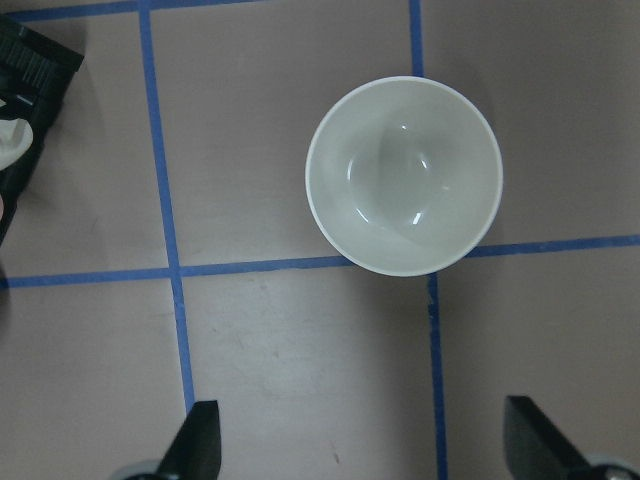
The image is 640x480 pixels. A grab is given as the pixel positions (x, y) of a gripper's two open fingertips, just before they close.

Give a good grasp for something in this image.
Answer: [[390, 71], [394, 125]]

